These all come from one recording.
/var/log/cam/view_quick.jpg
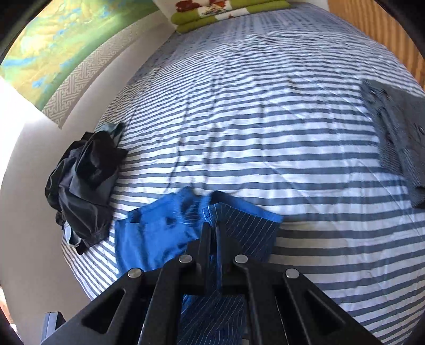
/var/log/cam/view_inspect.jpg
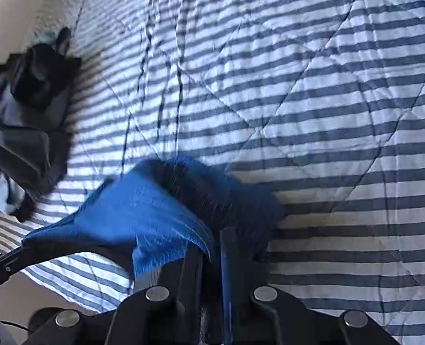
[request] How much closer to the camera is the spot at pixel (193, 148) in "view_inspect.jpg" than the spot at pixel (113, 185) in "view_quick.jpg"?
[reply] 5.2 cm.
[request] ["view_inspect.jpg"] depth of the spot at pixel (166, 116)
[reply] Approximately 31.6 cm.
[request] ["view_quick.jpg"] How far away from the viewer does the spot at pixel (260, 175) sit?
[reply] Approximately 19.7 cm.
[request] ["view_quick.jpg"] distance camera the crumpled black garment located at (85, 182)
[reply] Approximately 28.0 cm.
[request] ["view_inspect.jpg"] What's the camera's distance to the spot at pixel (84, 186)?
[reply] Approximately 38.2 cm.
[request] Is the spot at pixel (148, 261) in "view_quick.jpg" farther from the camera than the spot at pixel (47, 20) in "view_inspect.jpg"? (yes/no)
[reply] No.
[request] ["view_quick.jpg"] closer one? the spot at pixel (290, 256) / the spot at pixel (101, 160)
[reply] The spot at pixel (290, 256).
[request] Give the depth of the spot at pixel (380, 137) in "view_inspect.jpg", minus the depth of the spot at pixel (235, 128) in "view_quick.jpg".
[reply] -4.5 cm.
